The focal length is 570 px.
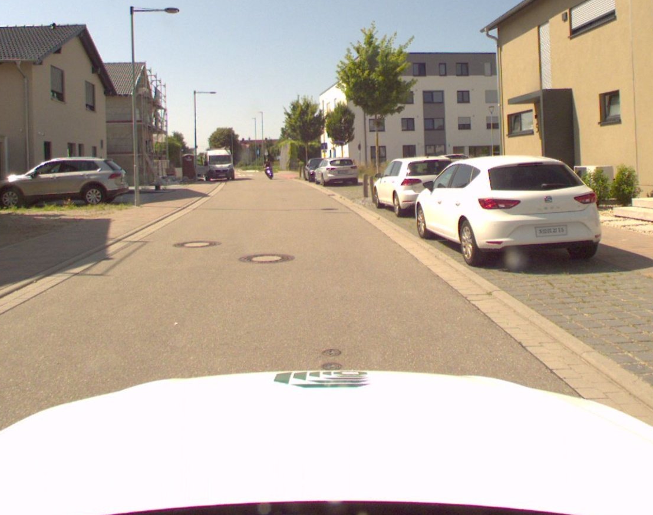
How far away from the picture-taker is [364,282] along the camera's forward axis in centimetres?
710

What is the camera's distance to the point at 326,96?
6864 cm

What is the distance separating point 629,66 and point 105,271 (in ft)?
42.2

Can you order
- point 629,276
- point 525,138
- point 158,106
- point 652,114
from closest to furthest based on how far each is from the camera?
point 629,276
point 652,114
point 525,138
point 158,106

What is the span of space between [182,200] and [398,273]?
1498 cm

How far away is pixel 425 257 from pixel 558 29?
11920 millimetres

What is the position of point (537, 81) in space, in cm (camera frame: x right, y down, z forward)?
(703, -580, 1851)

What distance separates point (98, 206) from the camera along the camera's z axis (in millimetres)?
17688

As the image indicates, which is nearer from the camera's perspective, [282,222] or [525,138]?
[282,222]

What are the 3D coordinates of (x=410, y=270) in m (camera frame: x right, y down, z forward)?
(1.10, 0.14, 7.72)

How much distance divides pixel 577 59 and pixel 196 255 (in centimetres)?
1275

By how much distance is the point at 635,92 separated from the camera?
44.5 ft

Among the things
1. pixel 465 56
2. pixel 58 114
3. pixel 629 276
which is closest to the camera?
pixel 629 276

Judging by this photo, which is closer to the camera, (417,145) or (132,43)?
(132,43)

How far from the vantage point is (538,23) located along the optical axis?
18.0 metres

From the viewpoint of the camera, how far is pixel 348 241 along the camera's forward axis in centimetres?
1044

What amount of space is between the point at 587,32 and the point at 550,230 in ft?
36.6

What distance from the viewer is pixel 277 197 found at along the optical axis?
2280 cm

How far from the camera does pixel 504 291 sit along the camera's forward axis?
6.48 m

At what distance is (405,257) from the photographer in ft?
29.2

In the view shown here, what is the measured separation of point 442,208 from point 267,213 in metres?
7.86

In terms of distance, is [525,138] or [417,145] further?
[417,145]

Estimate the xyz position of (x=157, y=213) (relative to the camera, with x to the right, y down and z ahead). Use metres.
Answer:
(-4.72, -1.23, 15.79)
